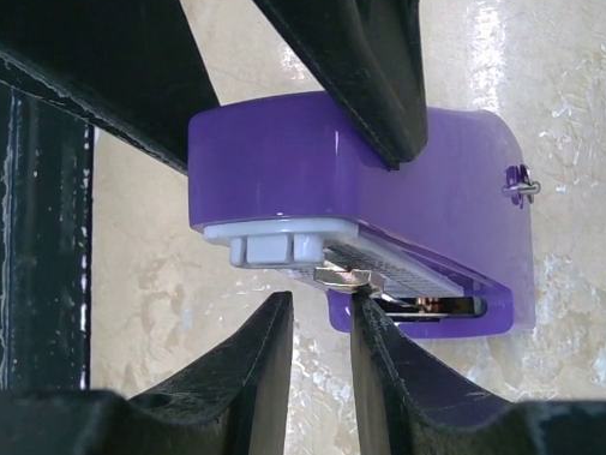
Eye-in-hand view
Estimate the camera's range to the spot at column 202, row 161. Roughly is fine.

The spot at column 202, row 161 sits 11 cm from the camera.

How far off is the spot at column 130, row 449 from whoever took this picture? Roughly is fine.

The estimated depth of the spot at column 130, row 449 from the camera is 4 cm.

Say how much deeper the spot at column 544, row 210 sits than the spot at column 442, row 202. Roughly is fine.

The difference in camera distance, the spot at column 544, row 210 minus the spot at column 442, row 202, is 13 cm.

